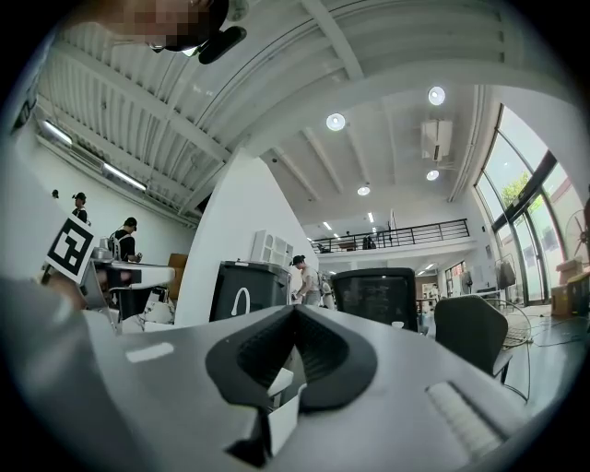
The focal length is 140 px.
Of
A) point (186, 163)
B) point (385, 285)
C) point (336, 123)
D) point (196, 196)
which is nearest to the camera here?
point (385, 285)

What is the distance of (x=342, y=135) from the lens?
13.828ft

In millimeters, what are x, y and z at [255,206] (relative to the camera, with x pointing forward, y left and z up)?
(2764, 810, 608)

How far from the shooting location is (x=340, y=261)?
5941 mm

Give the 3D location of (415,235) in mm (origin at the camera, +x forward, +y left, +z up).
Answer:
(4771, -4991, 8)

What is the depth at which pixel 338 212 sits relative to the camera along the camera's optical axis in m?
6.532

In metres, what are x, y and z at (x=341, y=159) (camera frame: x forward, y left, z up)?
(5.101, -1.871, 3.115)

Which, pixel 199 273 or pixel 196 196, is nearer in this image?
pixel 199 273

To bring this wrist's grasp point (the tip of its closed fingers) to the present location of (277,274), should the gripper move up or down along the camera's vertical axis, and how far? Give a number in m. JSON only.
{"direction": "down", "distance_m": 0.258}

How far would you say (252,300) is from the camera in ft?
3.232

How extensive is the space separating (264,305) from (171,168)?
304.3 centimetres

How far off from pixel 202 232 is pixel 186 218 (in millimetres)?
3479

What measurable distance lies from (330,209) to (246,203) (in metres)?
5.052

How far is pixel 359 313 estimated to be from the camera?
26.84 inches

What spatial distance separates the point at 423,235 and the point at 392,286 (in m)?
6.305

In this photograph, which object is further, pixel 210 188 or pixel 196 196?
pixel 196 196

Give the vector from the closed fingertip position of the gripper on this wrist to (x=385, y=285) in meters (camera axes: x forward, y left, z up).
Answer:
(0.462, -0.431, -0.180)

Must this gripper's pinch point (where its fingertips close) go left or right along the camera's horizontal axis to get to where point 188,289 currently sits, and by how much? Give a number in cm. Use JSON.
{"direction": "left", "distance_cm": 82.5}

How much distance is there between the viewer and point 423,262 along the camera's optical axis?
14.413 ft

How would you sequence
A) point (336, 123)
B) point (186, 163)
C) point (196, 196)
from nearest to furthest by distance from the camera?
point (186, 163)
point (196, 196)
point (336, 123)

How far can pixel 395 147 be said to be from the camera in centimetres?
391.4

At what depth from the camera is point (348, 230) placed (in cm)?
677.2

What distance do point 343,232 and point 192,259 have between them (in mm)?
6793

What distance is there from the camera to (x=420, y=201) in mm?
4857

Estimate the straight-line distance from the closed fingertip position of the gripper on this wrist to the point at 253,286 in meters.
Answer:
1.032

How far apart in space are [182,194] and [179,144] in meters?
1.375

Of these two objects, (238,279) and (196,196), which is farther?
(196,196)
